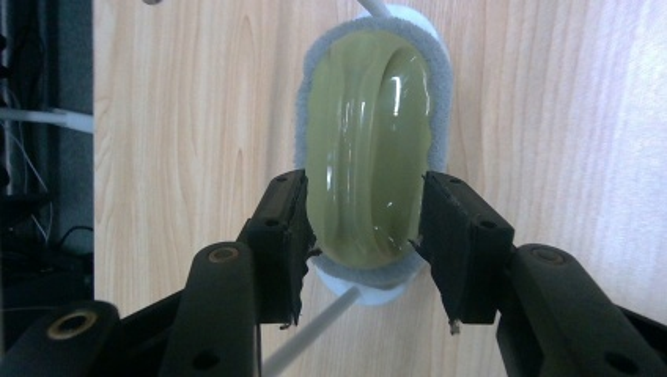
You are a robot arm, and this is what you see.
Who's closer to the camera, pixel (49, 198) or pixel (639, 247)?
pixel (639, 247)
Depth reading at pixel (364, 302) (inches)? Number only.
7.9
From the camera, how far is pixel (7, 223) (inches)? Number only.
47.3
